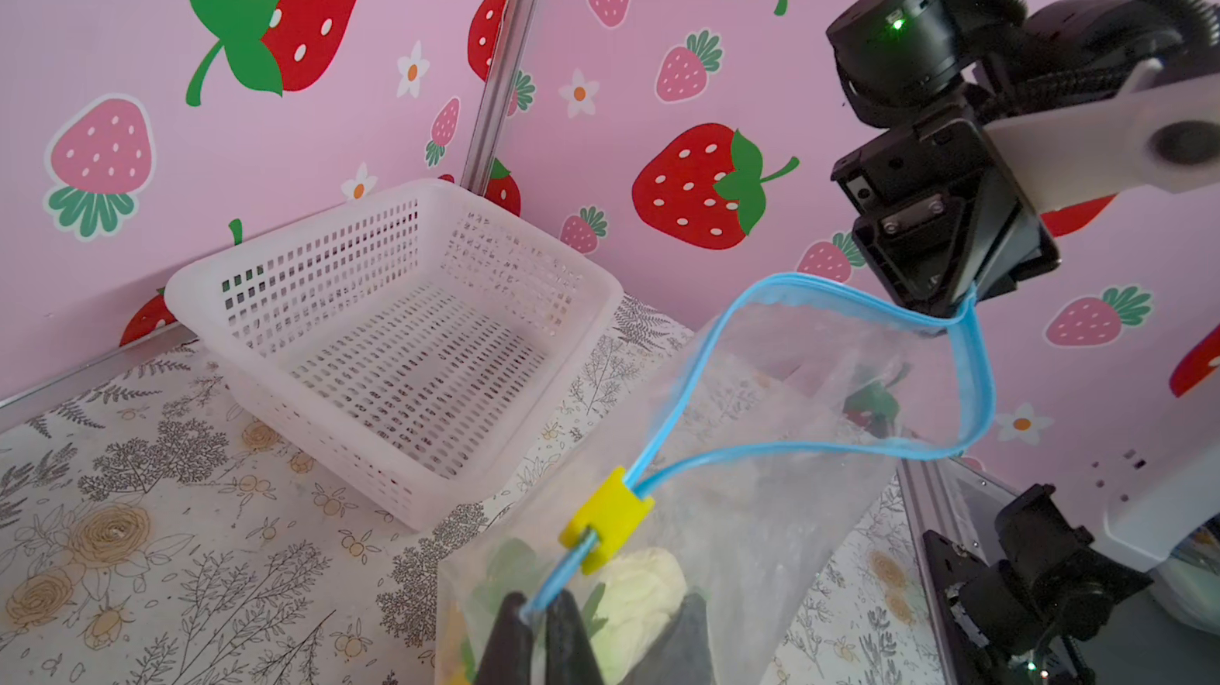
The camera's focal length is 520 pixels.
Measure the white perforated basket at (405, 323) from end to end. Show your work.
Actual size: about 27.0 cm
Opposite edges: (265, 234), (544, 423)
Size in the image = sqrt((544 - 265)^2 + (423 - 234)^2) = 337 px
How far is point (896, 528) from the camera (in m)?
0.595
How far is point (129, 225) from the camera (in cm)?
40.7
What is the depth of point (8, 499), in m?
0.322
